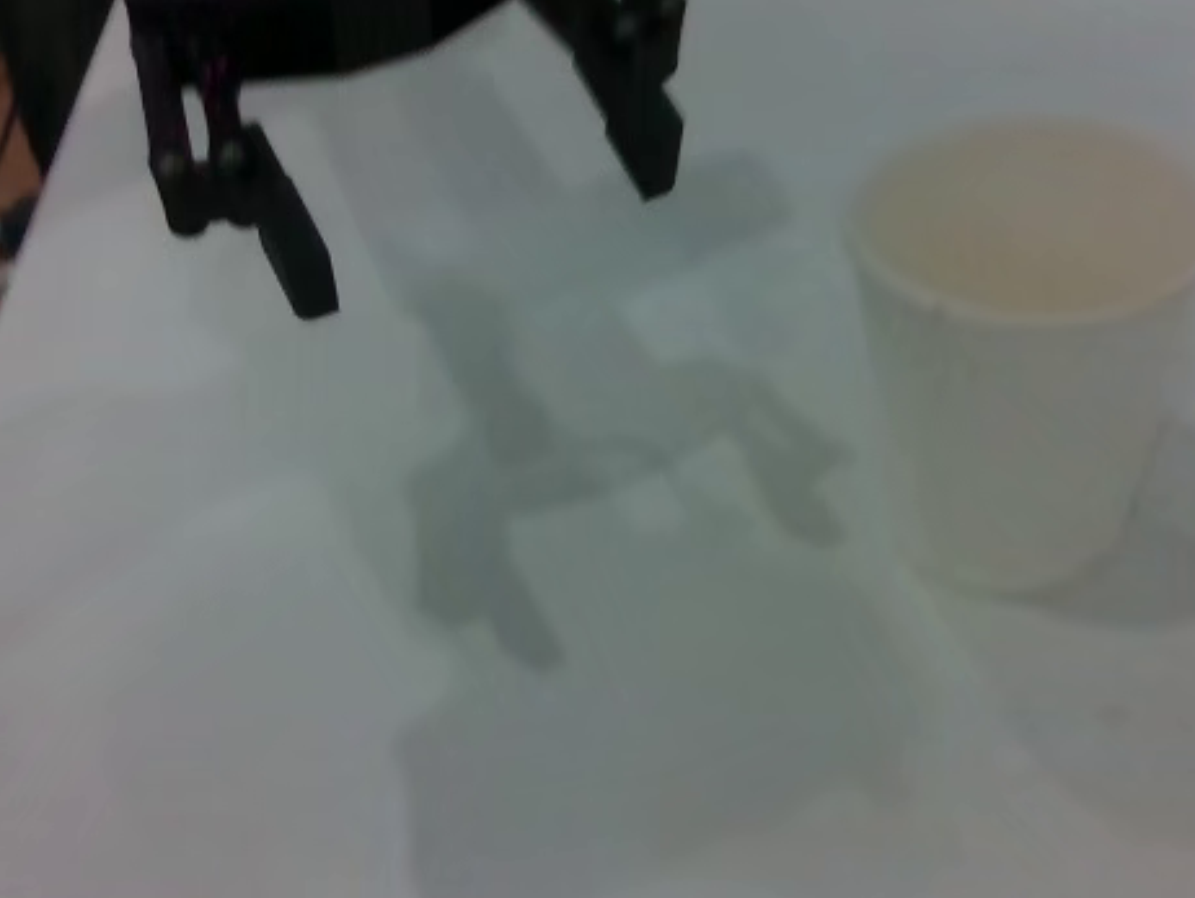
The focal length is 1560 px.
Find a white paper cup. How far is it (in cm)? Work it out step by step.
Position in the image: (1035, 249)
Endpoints: (1015, 123), (1090, 559)
Size in pixels = √((1090 − 1015)² + (559 − 123)²) = 442 px
Actual size ≈ 9.8 cm
Distance = focal length × actual size / size in pixels = 1560 × 9.8 / 442 = 34.6 cm
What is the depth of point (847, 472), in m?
0.387
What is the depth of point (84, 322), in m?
0.452
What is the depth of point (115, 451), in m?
0.411
